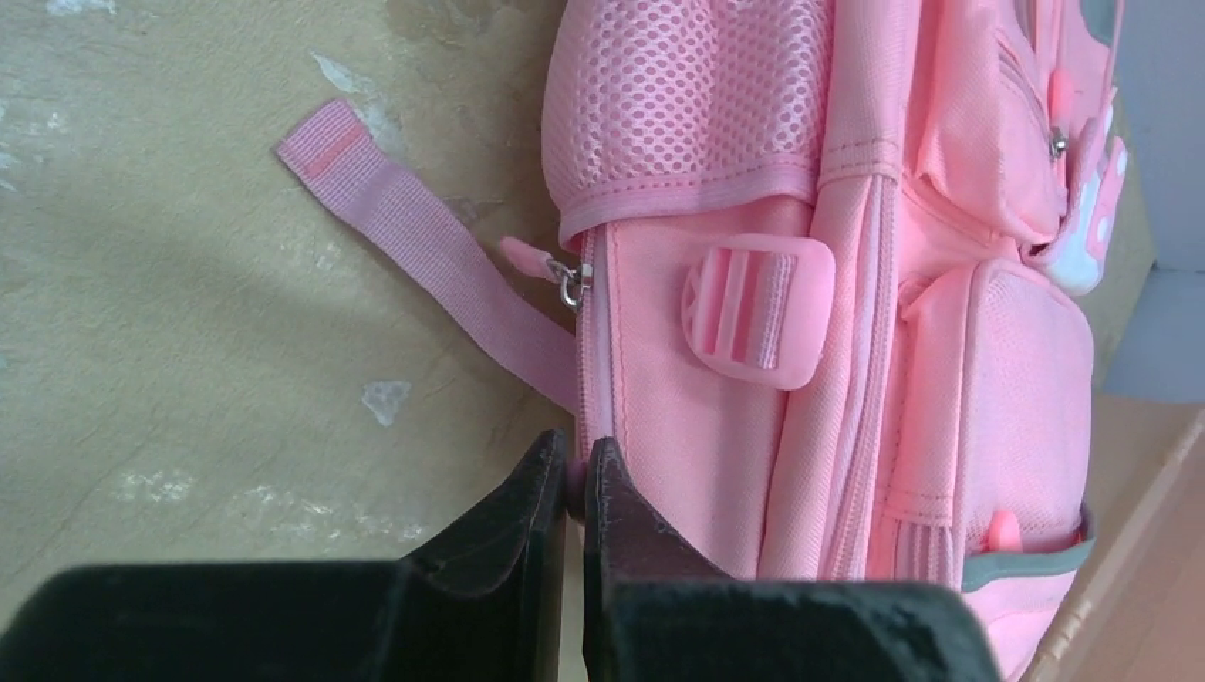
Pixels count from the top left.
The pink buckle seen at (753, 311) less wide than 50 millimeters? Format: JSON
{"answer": true}
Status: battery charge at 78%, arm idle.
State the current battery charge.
The battery charge is at 78%.
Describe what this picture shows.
A pink backpack with a mesh pocket, zippers and a plastic buckle lies on a worn tan surface, with a dark gripper in front of it.
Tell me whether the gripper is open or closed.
The gripper looks closed, with its two dark tips almost touching.
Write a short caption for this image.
Gripper beside a pink backpack
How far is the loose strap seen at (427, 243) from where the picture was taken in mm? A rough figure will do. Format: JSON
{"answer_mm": 214}
